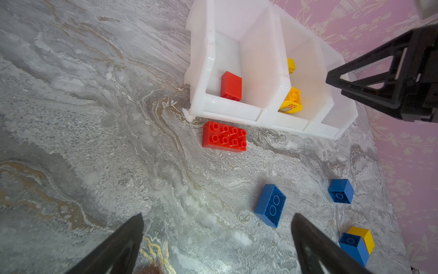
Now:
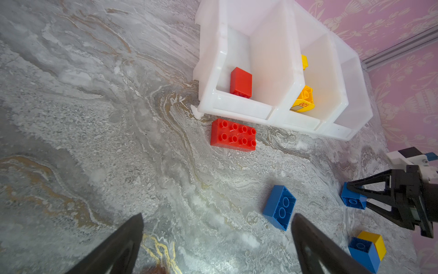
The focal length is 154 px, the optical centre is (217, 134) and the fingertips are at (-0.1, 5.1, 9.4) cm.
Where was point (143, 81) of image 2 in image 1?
[135, 86]
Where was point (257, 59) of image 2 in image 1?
[246, 63]
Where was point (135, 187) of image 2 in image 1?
[128, 189]
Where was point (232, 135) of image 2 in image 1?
[223, 136]
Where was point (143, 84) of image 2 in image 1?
[135, 89]
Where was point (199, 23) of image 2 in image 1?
[189, 29]
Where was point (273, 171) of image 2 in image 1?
[264, 171]
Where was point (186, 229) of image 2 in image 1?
[179, 229]
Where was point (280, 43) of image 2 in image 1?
[267, 48]
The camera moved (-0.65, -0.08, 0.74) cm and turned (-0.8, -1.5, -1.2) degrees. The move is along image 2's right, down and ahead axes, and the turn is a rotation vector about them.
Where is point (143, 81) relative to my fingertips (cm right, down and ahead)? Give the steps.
Match in image 1: (135, 86)
Lens distortion: small
With the camera's turn undone = (135, 86) rotated by (0.8, 1.5, 1.2) degrees = (141, 83)
Shift in x = 141 - 143 = -2 px, too small to triangulate
Estimated depth: about 18.4 cm
Right of the camera: about -8.8 cm
Down from the camera: about -5.8 cm
Offset = (right, down, depth) - fingertips = (-8.8, -5.8, 18.4) - (-0.1, 5.1, 9.4) = (-8.7, -10.9, 9.0) cm
Would the fingertips close on that exact spot? no
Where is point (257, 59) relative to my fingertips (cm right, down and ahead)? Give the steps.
Match in image 1: (246, 63)
Lens distortion: small
With the camera's turn undone = (246, 63) rotated by (0.8, 1.5, 1.2) degrees = (252, 61)
Shift in x = 252 - 257 = -5 px, too small to triangulate
Estimated depth: about 26.6 cm
Right of the camera: about 6.9 cm
Down from the camera: about -12.1 cm
Offset = (right, down, depth) - fingertips = (6.9, -12.1, 26.6) - (-0.1, 5.1, 9.4) = (7.0, -17.2, 17.2) cm
Would the fingertips close on that exact spot? no
